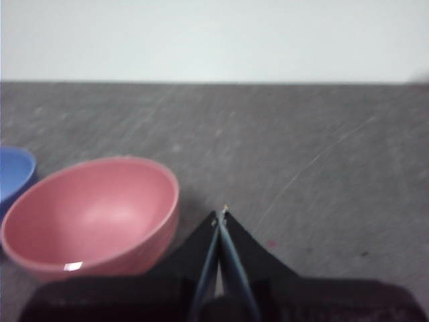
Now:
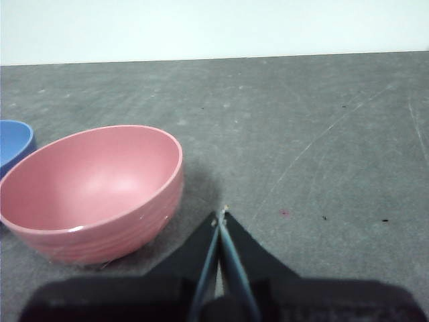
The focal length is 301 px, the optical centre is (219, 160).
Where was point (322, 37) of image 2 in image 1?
[310, 67]
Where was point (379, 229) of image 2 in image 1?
[359, 262]
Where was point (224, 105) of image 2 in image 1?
[217, 132]
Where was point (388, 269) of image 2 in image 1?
hidden
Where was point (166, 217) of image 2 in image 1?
[163, 250]
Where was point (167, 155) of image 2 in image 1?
[164, 187]
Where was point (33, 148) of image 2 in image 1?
[34, 179]
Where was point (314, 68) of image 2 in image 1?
[301, 96]
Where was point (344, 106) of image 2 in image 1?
[328, 138]
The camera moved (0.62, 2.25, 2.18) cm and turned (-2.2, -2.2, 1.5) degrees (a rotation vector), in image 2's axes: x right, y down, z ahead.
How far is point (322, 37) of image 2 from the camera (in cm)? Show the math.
Match in image 1: (310, 67)
Lens distortion: small
With the camera's turn undone = (310, 67) rotated by (2.2, 2.2, -1.5) degrees = (321, 50)
Disparity in y = 50 - 37 = 13 px
Pixels from centre = 50 - 160 = -110 px
Depth = (focal length × move down - pixels from centre × move ahead) / disparity = (301 × 2.25 - (-110) × 2.18) / 13 = (677.25 - (-239.8)) / 13 = 917.05 / 13 = 70.5 cm
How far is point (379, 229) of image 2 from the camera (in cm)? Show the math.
Match in image 1: (359, 262)
Lens distortion: small
With the camera's turn undone = (359, 262) rotated by (2.2, 2.2, -1.5) degrees = (374, 247)
Disparity in y = 247 - 229 = 18 px
Pixels from centre = 247 - 160 = 87 px
Depth = (focal length × move down - pixels from centre × move ahead) / disparity = (301 × 2.25 - 87 × 2.18) / 18 = (677.25 - 189.66) / 18 = 487.59 / 18 = 27.1 cm
